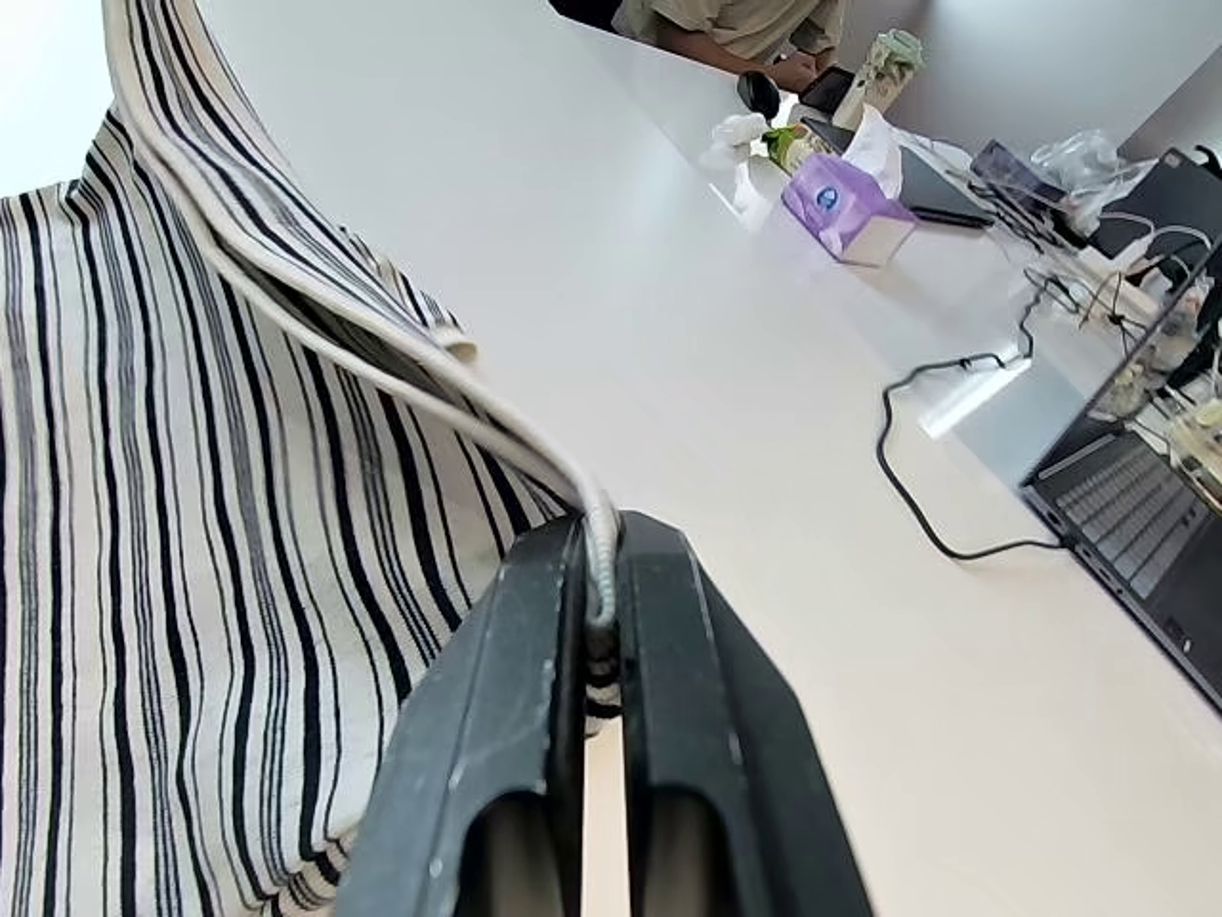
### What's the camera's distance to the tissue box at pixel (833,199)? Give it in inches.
25.8

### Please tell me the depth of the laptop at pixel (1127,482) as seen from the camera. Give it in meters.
0.598

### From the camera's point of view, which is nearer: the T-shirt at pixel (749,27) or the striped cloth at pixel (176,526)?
striped cloth

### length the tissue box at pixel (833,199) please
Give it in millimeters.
148

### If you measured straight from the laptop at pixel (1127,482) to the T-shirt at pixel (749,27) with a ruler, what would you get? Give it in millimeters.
1162

